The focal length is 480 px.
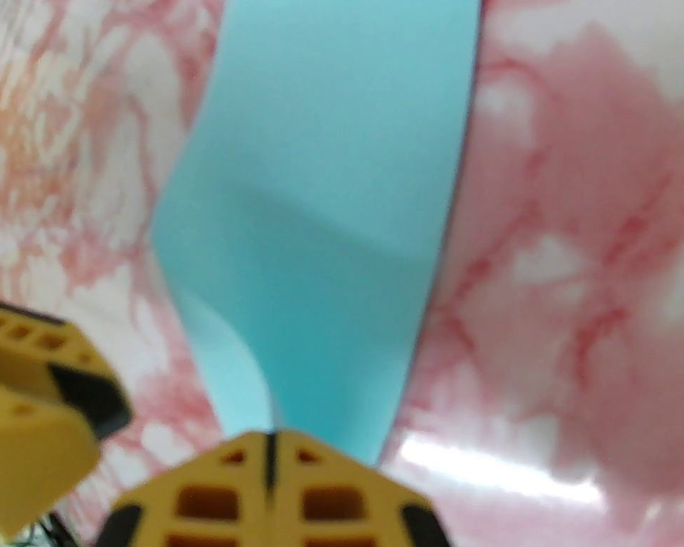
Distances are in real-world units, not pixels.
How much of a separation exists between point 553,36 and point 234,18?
0.109 metres

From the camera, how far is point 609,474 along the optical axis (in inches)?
3.47

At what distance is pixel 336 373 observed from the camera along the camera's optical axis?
5.32 inches

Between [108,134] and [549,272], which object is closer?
[549,272]

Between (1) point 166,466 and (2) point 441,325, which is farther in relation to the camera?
(1) point 166,466

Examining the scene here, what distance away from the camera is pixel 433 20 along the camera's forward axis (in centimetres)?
10.2

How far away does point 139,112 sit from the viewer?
0.188 m

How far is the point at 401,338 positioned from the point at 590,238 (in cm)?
5.4

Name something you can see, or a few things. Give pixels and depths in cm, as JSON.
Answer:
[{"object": "paper", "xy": [337, 165], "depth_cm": 12.6}]

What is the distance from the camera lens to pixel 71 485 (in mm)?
84

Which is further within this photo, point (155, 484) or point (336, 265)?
point (336, 265)

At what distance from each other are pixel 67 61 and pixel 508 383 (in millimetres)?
305

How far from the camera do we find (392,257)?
0.119 m

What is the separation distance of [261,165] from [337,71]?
0.039m

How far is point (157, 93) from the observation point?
17.8cm

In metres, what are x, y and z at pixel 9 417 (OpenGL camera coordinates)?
(-0.069, -0.033, -0.078)

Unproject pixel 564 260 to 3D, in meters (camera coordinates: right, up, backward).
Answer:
(0.048, 0.002, -0.093)

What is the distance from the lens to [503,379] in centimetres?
10.5
